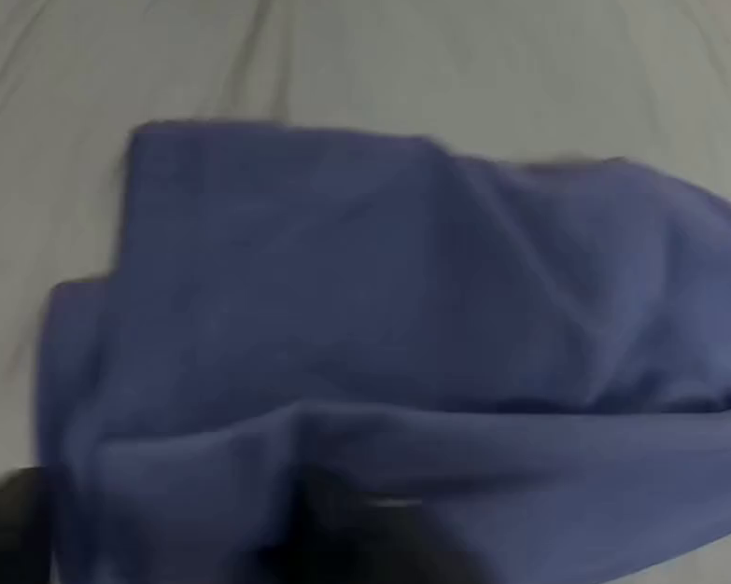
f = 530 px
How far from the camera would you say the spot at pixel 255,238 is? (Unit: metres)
Estimated at 0.171 m.
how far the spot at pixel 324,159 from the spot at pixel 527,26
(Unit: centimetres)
About 18.9 cm.
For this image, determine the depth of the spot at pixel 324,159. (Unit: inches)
About 7.6 in from the camera.
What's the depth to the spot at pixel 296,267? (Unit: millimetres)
176 mm.
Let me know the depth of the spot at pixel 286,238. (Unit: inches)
7.0 in, roughly.
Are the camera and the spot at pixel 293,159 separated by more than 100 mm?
Yes.
